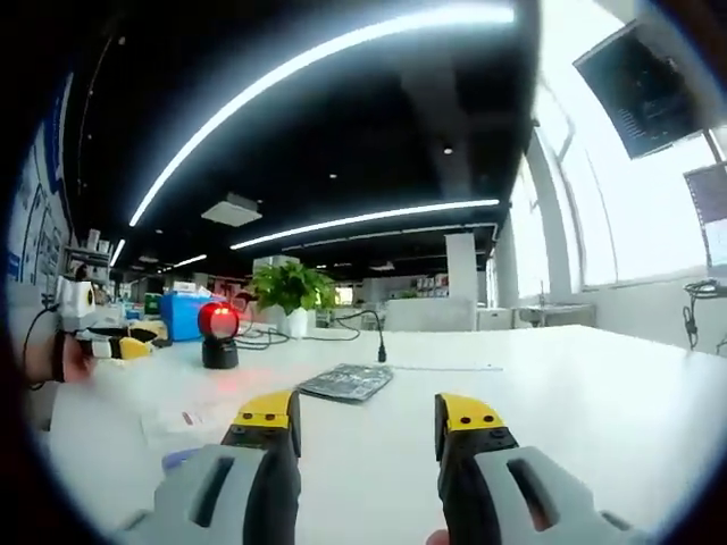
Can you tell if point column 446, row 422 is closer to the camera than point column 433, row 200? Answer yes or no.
yes
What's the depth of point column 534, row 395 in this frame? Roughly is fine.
246mm
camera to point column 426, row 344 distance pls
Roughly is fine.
724mm
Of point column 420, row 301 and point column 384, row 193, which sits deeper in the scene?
point column 384, row 193
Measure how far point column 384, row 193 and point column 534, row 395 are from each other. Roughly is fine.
3786mm
